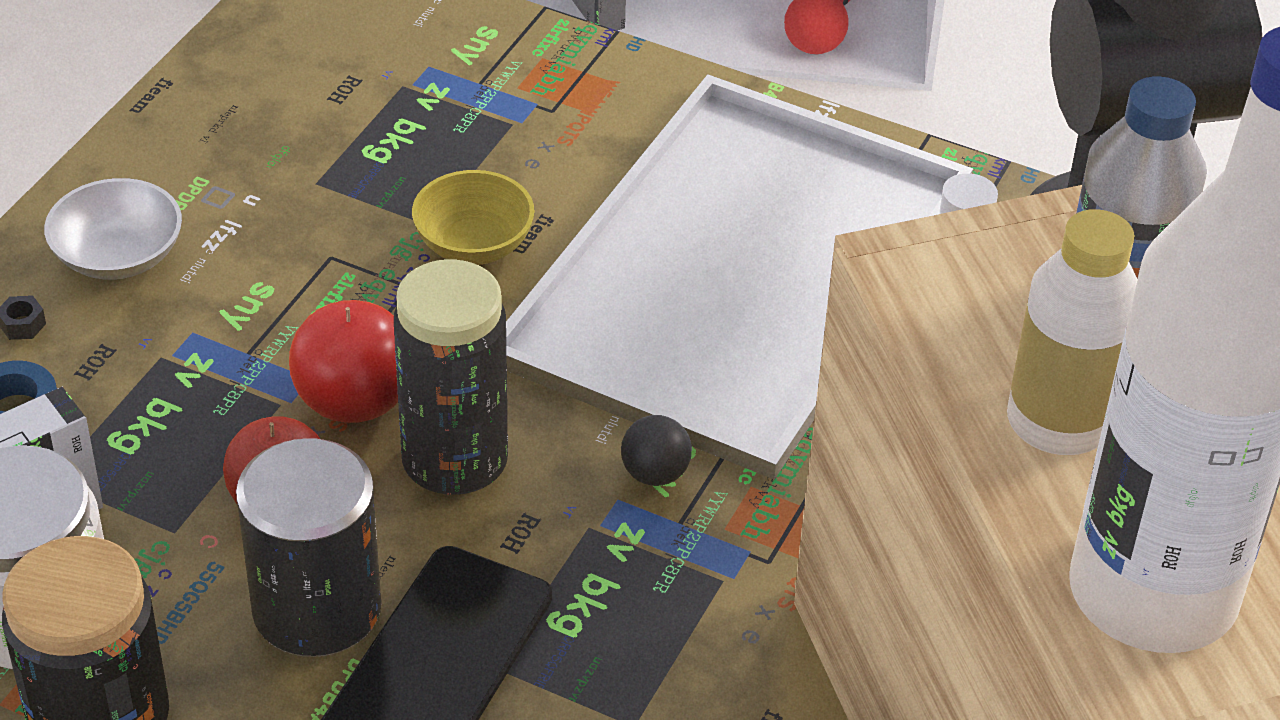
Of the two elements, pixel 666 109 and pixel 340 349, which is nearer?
pixel 340 349

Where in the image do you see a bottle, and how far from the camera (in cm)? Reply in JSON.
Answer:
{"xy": [1073, 336], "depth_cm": 111.3}

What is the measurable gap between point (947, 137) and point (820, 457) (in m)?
1.75

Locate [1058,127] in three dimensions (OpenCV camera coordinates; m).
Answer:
(0.512, -0.284, 3.076)

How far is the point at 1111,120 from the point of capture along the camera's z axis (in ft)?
4.97

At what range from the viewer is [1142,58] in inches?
58.84

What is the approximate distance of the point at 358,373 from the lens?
150.4cm

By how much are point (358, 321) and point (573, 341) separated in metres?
0.15

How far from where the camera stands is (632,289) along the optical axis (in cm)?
163.8

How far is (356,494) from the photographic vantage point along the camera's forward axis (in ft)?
4.48

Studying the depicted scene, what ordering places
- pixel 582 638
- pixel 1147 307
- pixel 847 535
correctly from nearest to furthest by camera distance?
1. pixel 1147 307
2. pixel 847 535
3. pixel 582 638

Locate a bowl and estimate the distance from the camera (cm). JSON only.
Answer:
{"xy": [113, 227], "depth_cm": 166.4}

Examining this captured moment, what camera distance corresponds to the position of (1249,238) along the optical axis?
93.9cm

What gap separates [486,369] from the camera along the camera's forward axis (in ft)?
4.73

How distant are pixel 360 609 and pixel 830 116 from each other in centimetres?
55.7

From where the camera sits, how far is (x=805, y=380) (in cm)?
158.5

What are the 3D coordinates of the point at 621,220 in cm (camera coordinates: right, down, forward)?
(-1.2, -9.3, 168.4)

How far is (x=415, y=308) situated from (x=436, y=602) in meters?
0.17

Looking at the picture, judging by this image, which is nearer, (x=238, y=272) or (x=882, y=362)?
(x=882, y=362)
